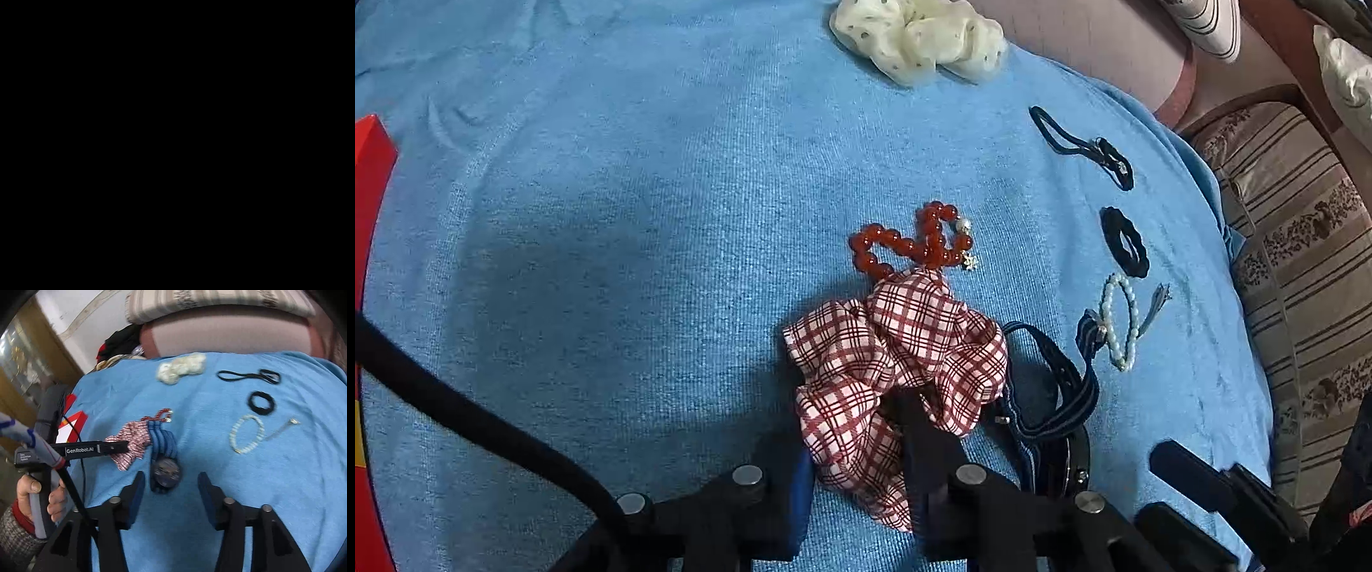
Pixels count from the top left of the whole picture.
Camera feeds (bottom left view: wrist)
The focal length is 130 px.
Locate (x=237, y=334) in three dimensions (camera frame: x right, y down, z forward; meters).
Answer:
(0.220, -0.347, 0.297)

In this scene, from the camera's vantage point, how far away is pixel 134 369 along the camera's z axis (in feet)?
1.482

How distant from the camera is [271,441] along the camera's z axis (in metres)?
0.147

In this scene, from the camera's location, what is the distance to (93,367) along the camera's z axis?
100.0 cm

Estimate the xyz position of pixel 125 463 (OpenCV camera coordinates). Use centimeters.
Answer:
(-7.0, 3.7, 19.6)

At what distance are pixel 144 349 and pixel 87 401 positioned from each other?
333mm

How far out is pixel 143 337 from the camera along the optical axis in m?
0.440

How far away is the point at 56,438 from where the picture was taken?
377 mm

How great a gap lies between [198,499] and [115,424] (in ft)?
0.752

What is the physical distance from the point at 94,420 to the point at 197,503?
0.337m

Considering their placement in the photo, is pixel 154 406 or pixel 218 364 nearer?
pixel 154 406

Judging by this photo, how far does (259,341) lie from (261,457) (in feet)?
1.359

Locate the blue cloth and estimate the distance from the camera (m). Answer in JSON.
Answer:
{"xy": [260, 485], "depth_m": 0.124}

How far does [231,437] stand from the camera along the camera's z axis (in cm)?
17.4

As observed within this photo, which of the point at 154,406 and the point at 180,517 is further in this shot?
the point at 154,406

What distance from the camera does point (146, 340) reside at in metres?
0.441

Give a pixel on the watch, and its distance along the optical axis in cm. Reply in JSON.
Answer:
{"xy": [166, 470], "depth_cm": 15.6}

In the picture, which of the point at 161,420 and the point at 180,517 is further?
the point at 161,420

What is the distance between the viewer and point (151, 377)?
0.352 metres
